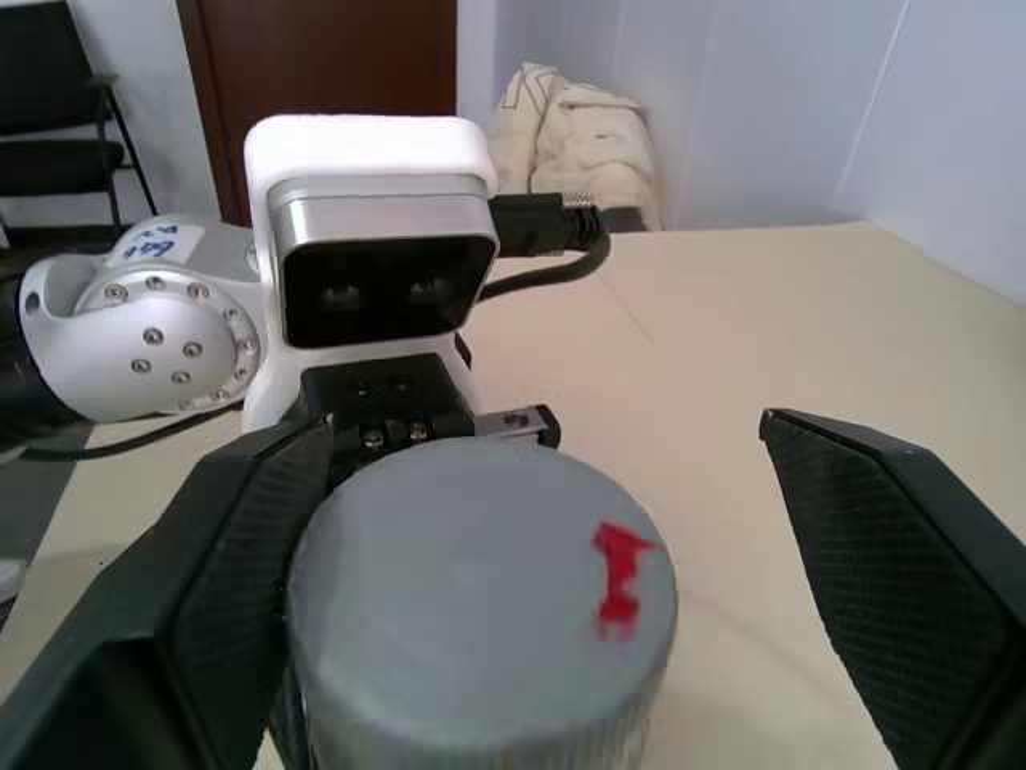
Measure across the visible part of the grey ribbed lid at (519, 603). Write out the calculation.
Physical span ≈ 4.4 cm
Opposite edges: (289, 605), (675, 602)
Apparent span = sqrt((675 - 289)^2 + (605 - 602)^2) = 386 px
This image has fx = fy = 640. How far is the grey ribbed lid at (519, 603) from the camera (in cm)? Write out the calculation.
Depth = focal length * physical span / apparent span = 640 * 4.4 / 386 = 7.3 cm
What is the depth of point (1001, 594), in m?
0.06
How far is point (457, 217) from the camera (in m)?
0.12
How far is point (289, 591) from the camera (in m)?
0.07
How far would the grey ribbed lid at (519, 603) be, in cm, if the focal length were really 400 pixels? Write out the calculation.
Depth = focal length * physical span / apparent span = 400 * 4.4 / 386 = 4.6 cm
